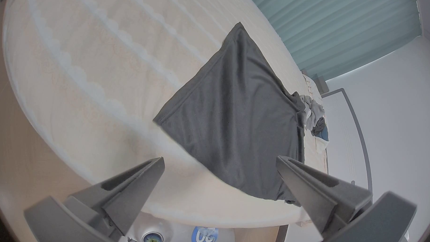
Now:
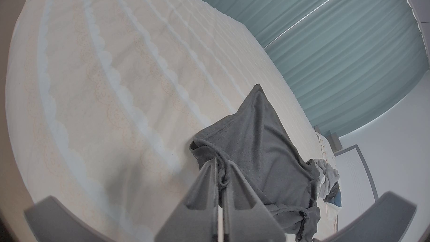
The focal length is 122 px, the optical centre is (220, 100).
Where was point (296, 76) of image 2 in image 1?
[282, 19]
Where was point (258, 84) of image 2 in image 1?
[239, 23]
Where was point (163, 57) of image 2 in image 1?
[148, 4]
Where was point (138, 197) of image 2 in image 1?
[150, 106]
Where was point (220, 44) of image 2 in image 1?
out of view
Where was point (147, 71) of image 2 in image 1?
[137, 16]
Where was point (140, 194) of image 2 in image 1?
[151, 104]
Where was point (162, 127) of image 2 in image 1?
[159, 55]
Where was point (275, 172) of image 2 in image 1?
[261, 95]
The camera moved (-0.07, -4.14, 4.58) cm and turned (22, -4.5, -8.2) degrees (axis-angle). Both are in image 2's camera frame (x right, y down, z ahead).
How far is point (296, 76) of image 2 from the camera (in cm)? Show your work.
Match in image 1: (282, 19)
Lens distortion: too large to triangulate
Depth by eye ~ 135.6 cm
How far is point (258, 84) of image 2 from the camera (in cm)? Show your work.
Match in image 1: (239, 23)
Lens distortion: too large to triangulate
Depth by eye ~ 38.5 cm
